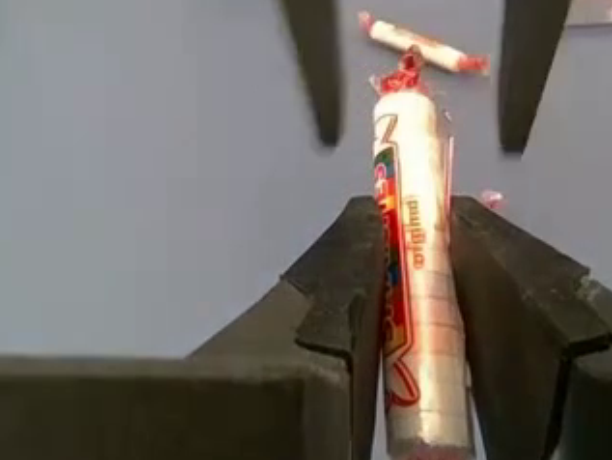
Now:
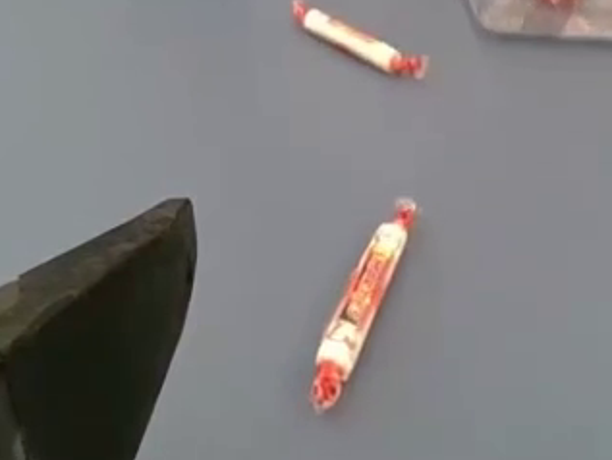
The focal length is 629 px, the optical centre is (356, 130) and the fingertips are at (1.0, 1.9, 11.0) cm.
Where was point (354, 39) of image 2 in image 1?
[420, 45]
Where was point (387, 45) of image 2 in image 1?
[451, 48]
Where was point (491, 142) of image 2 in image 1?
[562, 129]
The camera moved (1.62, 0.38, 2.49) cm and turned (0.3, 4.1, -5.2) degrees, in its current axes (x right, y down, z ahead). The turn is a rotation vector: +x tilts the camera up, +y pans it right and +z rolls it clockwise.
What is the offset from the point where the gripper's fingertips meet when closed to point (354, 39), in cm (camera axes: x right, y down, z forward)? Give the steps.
Match in image 1: (420, 45)
Lens distortion: small
With the camera's turn undone = (420, 45) rotated by (-0.3, -4.1, 5.2) degrees = (382, 53)
Parallax in x = 382 − 354 = 28 px
Pixels from centre = 382 − 356 = 26 px
Depth = (focal length × move right − pixels from centre × move ahead) ÷ parallax = (629 × 1.62 − 26 × 2.49) ÷ 28 = (1018.98 − 64.74) ÷ 28 = 954.24 ÷ 28 = 34.1 cm
Right of the camera = (x − centre x) × depth ÷ focal length = (354 − 356) × 34.1 ÷ 629 = -0.1 cm
Down from the camera = (y − centre y) × depth ÷ focal length = (39 − 130) × 34.1 ÷ 629 = -4.9 cm
From the fingertips = (right, down, depth) − fingertips = (-0.1, -4.9, 34.1) − (1.0, 1.9, 11.0) = (-1.1, -6.8, 23.1) cm
Between the fingers? no
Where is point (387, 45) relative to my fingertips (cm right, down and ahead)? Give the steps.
Match in image 1: (451, 48)
Lens distortion: small
With the camera's turn undone = (451, 48) rotated by (-0.3, -4.1, 5.2) degrees = (412, 59)
Parallax in x = 412 − 387 = 25 px
Pixels from centre = 412 − 356 = 56 px
Depth = (focal length × move right − pixels from centre × move ahead) ÷ parallax = (629 × 1.62 − 56 × 2.49) ÷ 25 = (1018.98 − 139.44) ÷ 25 = 879.54 ÷ 25 = 35.2 cm
Right of the camera = (x − centre x) × depth ÷ focal length = (387 − 356) × 35.2 ÷ 629 = 1.7 cm
Down from the camera = (y − centre y) × depth ÷ focal length = (45 − 130) × 35.2 ÷ 629 = -4.8 cm
From the fingertips = (right, down, depth) − fingertips = (1.7, -4.8, 35.2) − (1.0, 1.9, 11.0) = (0.7, -6.7, 24.2) cm
Between the fingers? no
